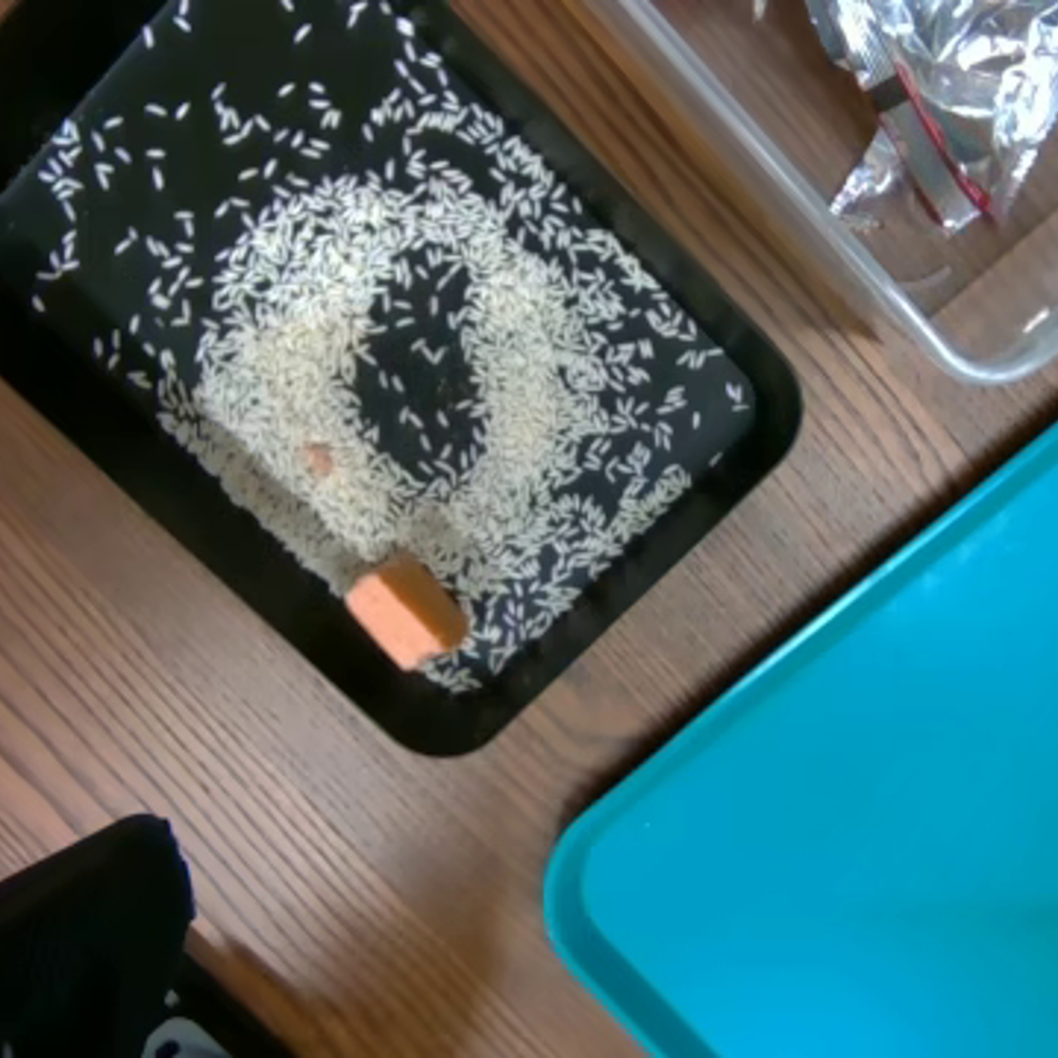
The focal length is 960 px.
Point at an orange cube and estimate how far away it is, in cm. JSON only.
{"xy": [407, 612], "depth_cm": 32.3}
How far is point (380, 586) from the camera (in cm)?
32.1
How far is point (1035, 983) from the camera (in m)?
0.39
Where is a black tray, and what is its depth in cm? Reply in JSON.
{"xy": [54, 45], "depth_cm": 30.7}
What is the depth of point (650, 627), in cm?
36.7
